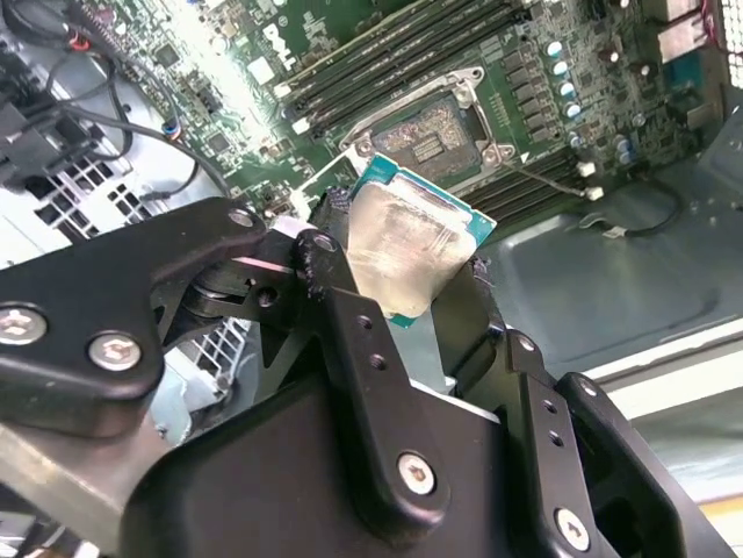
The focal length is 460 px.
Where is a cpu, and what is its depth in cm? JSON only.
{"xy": [406, 249], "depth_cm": 14.7}
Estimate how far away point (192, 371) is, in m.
0.325
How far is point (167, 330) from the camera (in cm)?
9.4
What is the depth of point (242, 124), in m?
0.304
